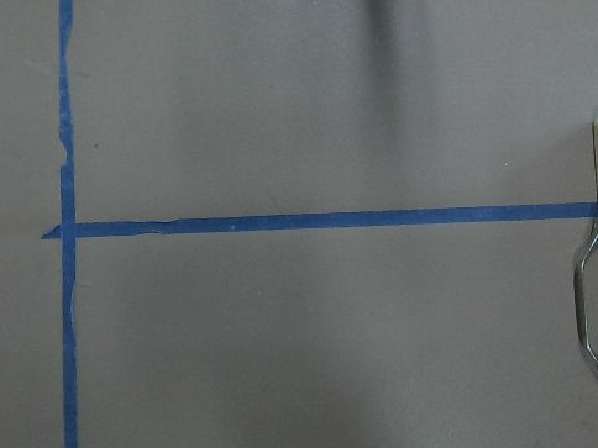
What is the true 3D distance from the spot at pixel <220, 42> to the spot at pixel <305, 68> in cm?

6.1

depth from camera for the spot at pixel <220, 42>
Report lengths in cm.

39.3

What distance separates the spot at pixel <257, 231> from the camera in cm?

38.6

